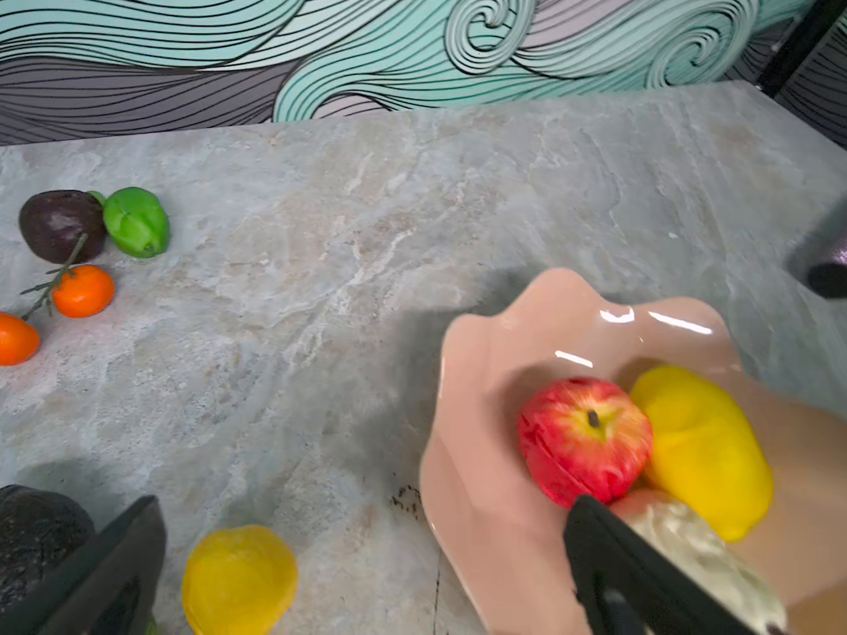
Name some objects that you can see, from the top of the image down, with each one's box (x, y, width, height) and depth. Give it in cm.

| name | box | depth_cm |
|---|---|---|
| dark purple fruit | [19, 190, 88, 74] | 33.5 |
| orange cherry tomato | [53, 265, 62, 53] | 32.8 |
| yellow lemon | [631, 366, 142, 177] | 22.6 |
| red apple | [517, 378, 135, 130] | 22.6 |
| yellow lemon | [182, 525, 116, 110] | 19.9 |

